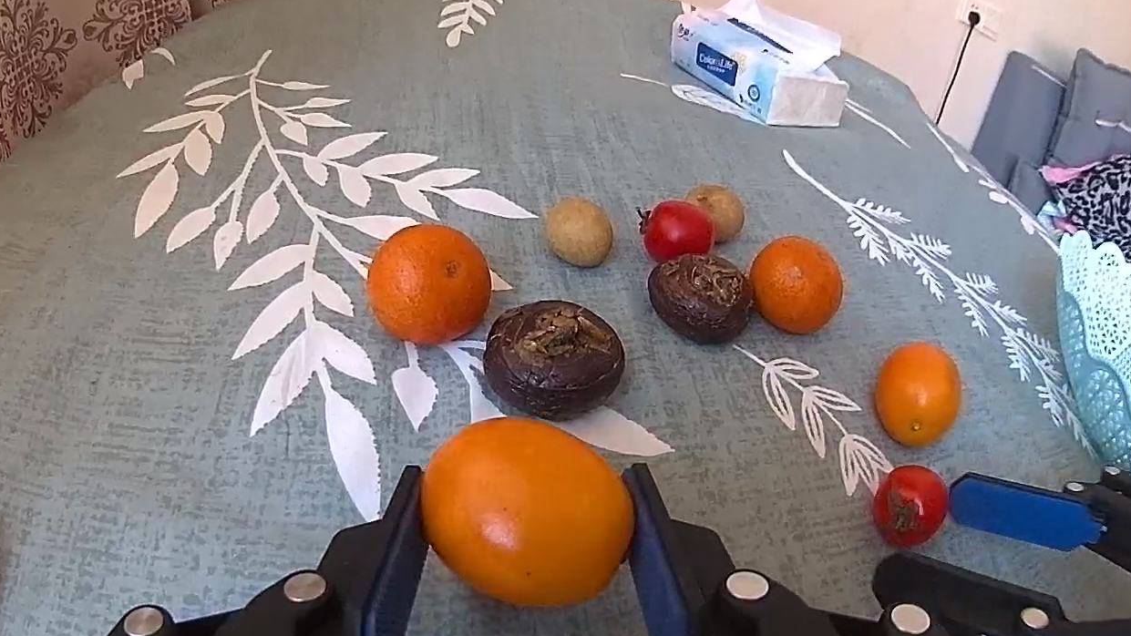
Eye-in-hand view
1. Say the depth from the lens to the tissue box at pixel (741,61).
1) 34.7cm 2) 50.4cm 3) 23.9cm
1
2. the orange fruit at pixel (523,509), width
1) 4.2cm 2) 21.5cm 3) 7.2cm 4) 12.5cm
1
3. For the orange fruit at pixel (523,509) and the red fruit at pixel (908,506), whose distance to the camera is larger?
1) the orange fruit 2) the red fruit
2
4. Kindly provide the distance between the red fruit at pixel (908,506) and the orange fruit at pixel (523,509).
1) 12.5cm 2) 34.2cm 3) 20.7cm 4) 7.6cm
1
